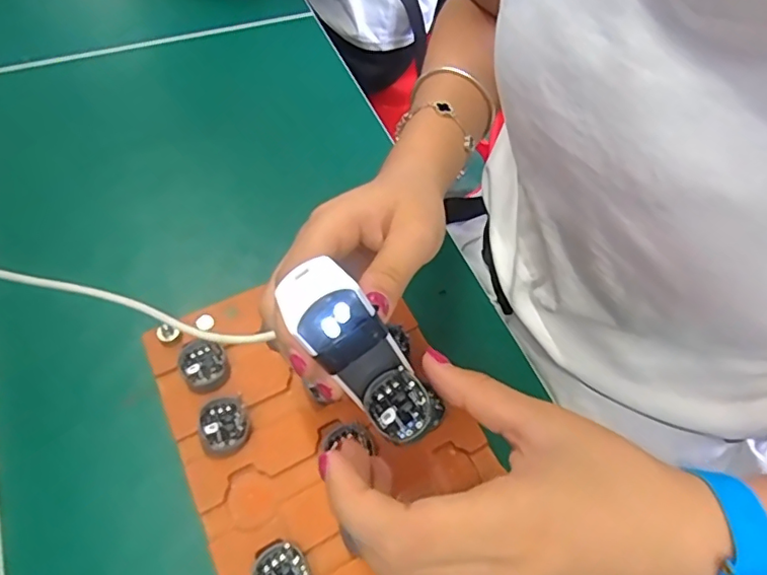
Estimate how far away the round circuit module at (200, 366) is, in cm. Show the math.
Edge pixels: (201, 339), (201, 393)
Real size ~ 3.1 cm
Apparent size = 393 - 339 = 54 px
Focal length ~ 570 px
Depth = focal length * real size / apparent size = 570 * 3.1 / 54 = 32.7 cm
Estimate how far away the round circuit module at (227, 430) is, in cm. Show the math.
Edge pixels: (224, 396), (224, 456)
Real size ~ 3.2 cm
Apparent size = 456 - 396 = 60 px
Depth = focal length * real size / apparent size = 570 * 3.2 / 60 = 30.4 cm
